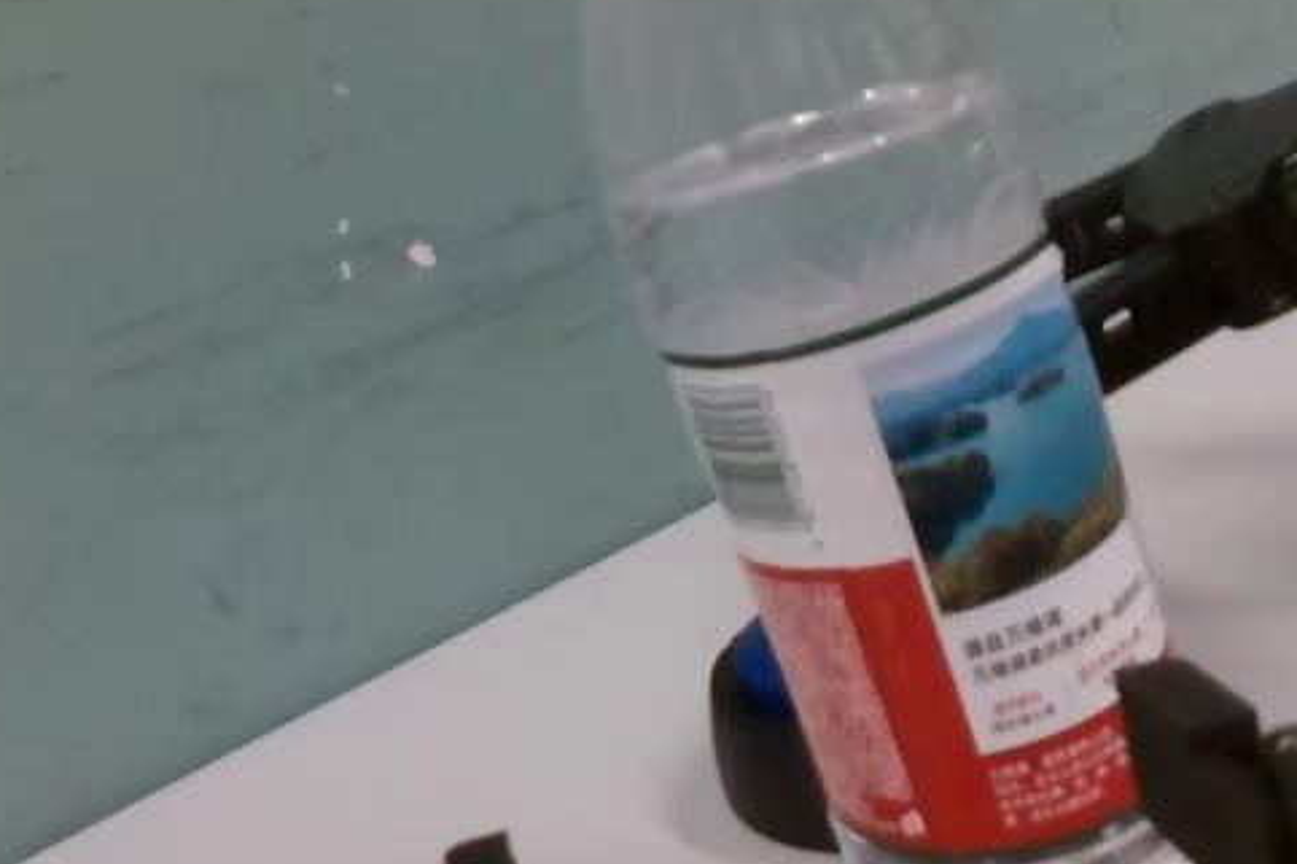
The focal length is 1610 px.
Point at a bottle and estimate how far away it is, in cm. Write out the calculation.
Position in the image: (846, 273)
Endpoints: (692, 425), (1073, 310)
Size in the image = √((1073 - 692)² + (425 - 310)²) = 398 px
Actual size ≈ 5.9 cm
Depth = focal length × actual size / size in the image = 1610 × 5.9 / 398 = 23.9 cm
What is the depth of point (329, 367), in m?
0.521
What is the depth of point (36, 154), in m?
0.478
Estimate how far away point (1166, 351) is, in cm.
31.8
